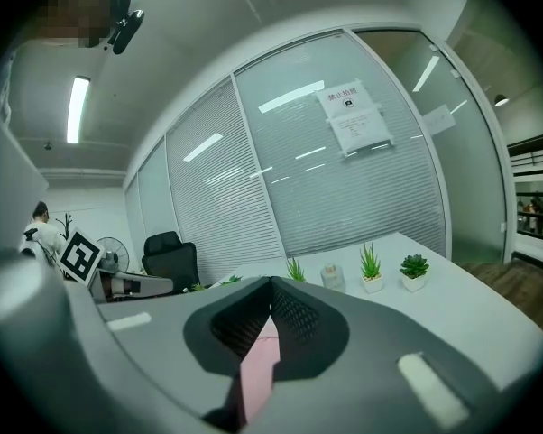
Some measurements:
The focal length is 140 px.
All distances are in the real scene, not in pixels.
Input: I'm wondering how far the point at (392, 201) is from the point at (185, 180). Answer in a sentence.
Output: The point at (392, 201) lies at a distance from the point at (185, 180) of about 167.9 centimetres.
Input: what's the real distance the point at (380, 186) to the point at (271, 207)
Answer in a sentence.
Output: In the real scene, the point at (380, 186) and the point at (271, 207) are separated by 67.3 centimetres, point to point.
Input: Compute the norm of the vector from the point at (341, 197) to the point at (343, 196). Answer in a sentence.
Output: The Euclidean distance from the point at (341, 197) to the point at (343, 196) measures 1.2 centimetres.
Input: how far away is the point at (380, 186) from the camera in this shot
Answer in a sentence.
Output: The distance between the lens and the point at (380, 186) is 64.3 centimetres.
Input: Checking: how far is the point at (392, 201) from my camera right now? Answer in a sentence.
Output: The scene depth at the point at (392, 201) is 62.3 centimetres.
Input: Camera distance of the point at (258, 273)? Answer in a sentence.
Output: The scene depth at the point at (258, 273) is 71.6 centimetres.
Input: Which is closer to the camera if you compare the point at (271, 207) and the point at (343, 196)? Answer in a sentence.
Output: Looking at the point at (271, 207) and the point at (343, 196), the camera sits closer to the point at (343, 196).
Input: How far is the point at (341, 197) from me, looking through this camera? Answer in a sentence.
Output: The distance from the camera to the point at (341, 197) comes out to 73.5 centimetres.
